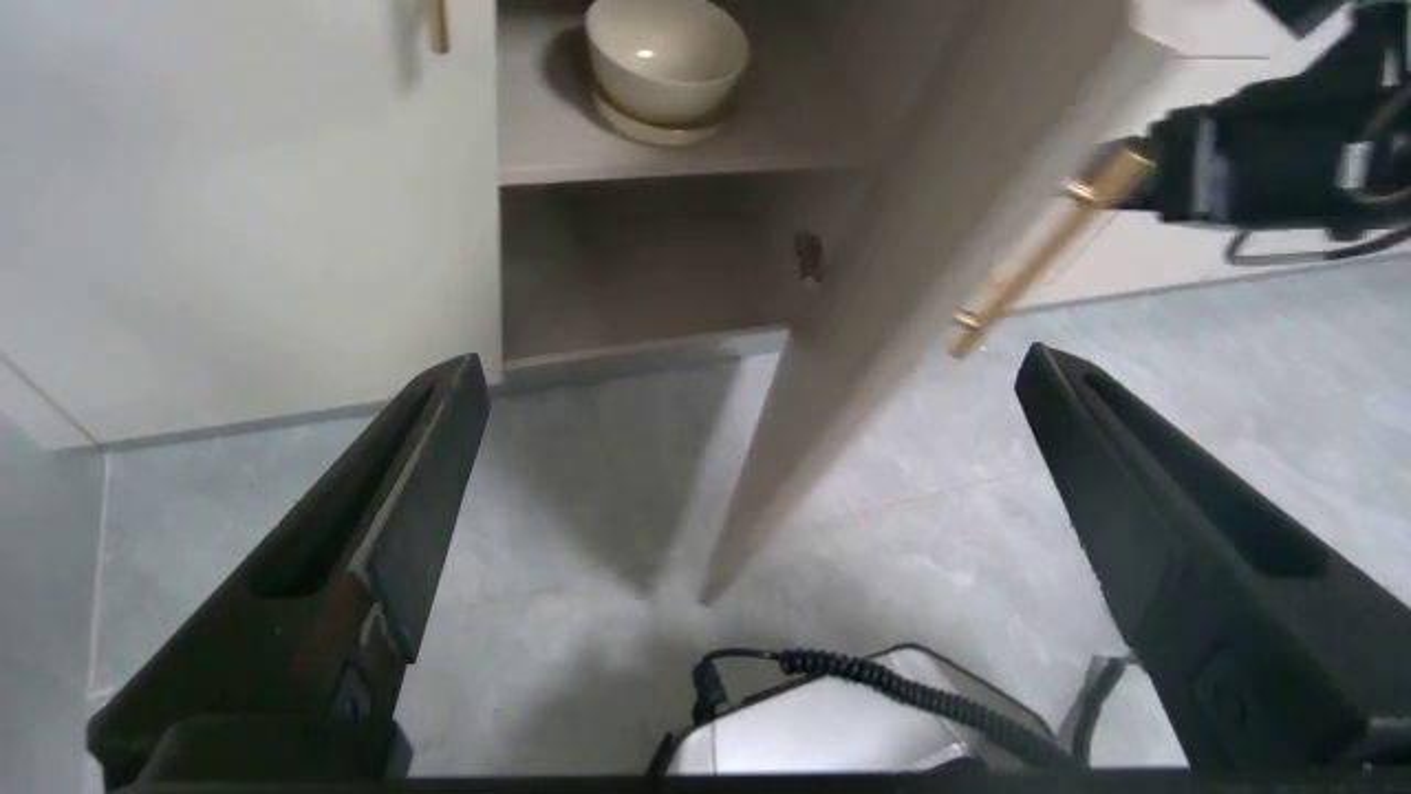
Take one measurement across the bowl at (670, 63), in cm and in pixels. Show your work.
True span: about 13.3 cm
Edges: (591, 63), (748, 63)
Apparent span = 748 - 591 = 157 px
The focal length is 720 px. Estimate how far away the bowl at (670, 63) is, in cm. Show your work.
Distance = focal length * true span / apparent span = 720 * 13.3 / 157 = 61.0 cm
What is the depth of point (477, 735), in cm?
74.5
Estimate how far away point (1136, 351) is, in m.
1.229
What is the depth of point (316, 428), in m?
0.841
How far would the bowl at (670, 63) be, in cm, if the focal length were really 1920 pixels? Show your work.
Distance = focal length * true span / apparent span = 1920 * 13.3 / 157 = 162.6 cm
